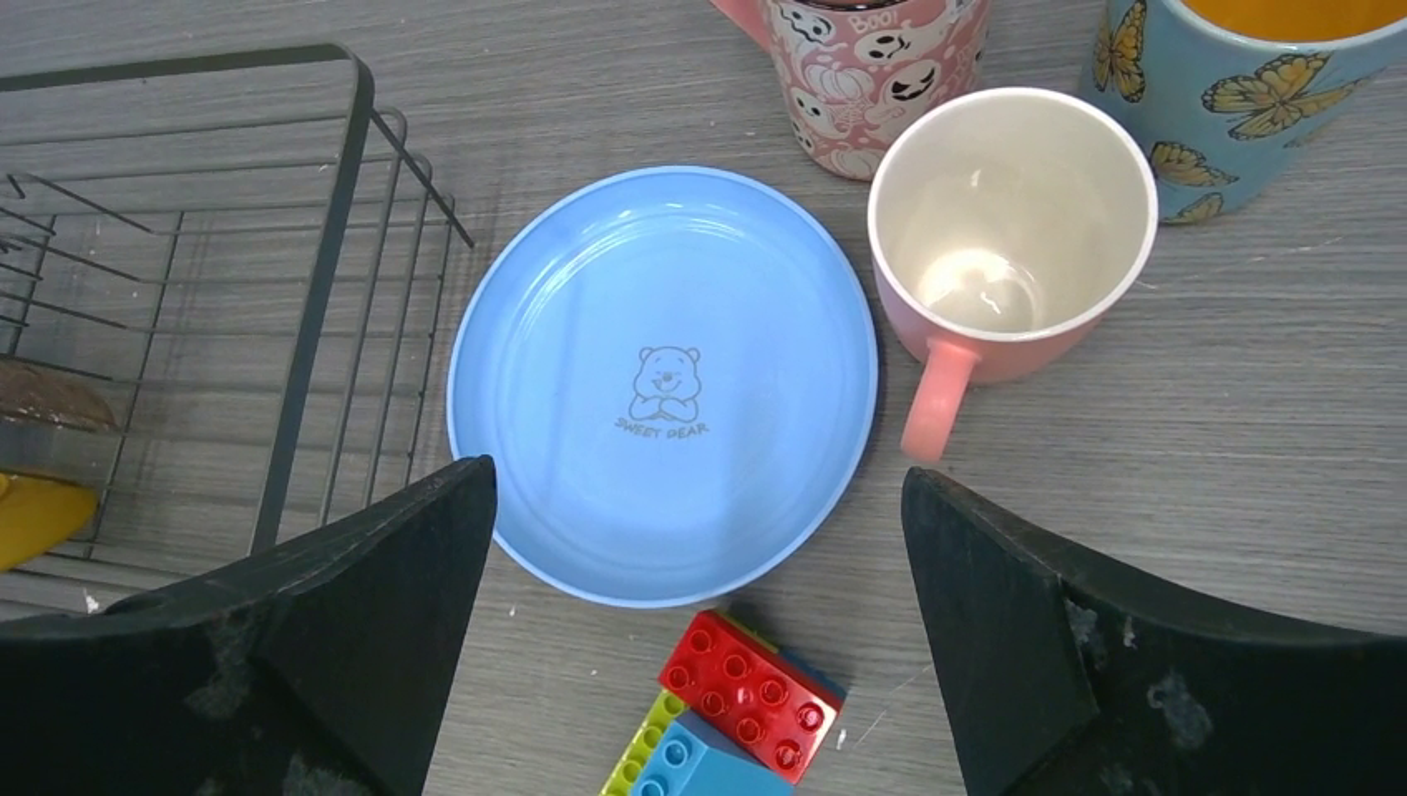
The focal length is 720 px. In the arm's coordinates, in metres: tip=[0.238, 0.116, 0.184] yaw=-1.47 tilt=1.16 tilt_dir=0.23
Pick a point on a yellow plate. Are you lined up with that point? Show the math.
Yellow plate: pixel (45, 506)
Spot straight below the gripper: (804, 531)
Gap right in the picture ≈ -0.395 m
Gap up in the picture ≈ 0.018 m
Picture right, in the arm's axes = (cos(yaw), sin(yaw)) = (cos(-1.47), sin(-1.47)) = (0.101, -0.995)
Picture up, in the arm's axes = (-sin(yaw), cos(yaw)) = (0.995, 0.101)
Move = gap right × picture right + gap up × picture up = -0.395 × (0.101, -0.995) + 0.018 × (0.995, 0.101) = (-0.022, 0.395) m
New position = tip + move = (0.238, 0.116) + (-0.022, 0.395) = (0.216, 0.511) m
Distance to move = √((-0.022)² + 0.395²) = 0.396 m
Lined up (within 0.02 m)? 0.396 ≥ 0.02, so no
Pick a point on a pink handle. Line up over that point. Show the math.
Pink handle: pixel (949, 364)
Spot straight below the gripper: (804, 531)
Gap right in the picture ≈ 0.057 m
Gap up in the picture ≈ 0.045 m
Picture right, in the arm's axes = (cos(yaw), sin(yaw)) = (cos(-1.47), sin(-1.47)) = (0.101, -0.995)
Picture up, in the arm's axes = (-sin(yaw), cos(yaw)) = (0.995, 0.101)
Move = gap right × picture right + gap up × picture up = 0.057 × (0.101, -0.995) + 0.045 × (0.995, 0.101) = (0.051, -0.052) m
New position = tip + move = (0.238, 0.116) + (0.051, -0.052) = (0.289, 0.064) m
Distance to move = √(0.051² + (-0.052)²) = 0.073 m
Lined up before moving (within 0.02 m)? 0.073 ≥ 0.02, so no
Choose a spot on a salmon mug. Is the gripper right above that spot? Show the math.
Salmon mug: pixel (876, 58)
Spot straight below the gripper: (804, 531)
Gap right in the picture ≈ 0.042 m
Gap up in the picture ≈ 0.155 m
Picture right, in the arm's axes = (cos(yaw), sin(yaw)) = (cos(-1.47), sin(-1.47)) = (0.101, -0.995)
Picture up, in the arm's axes = (-sin(yaw), cos(yaw)) = (0.995, 0.101)
Move = gap right × picture right + gap up × picture up = 0.042 × (0.101, -0.995) + 0.155 × (0.995, 0.101) = (0.158, -0.026) m
New position = tip + move = (0.238, 0.116) + (0.158, -0.026) = (0.396, 0.090) m
Distance to move = √(0.158² + (-0.026)²) = 0.160 m
Lined up (within 0.02 m)? 0.160 ≥ 0.02, so no
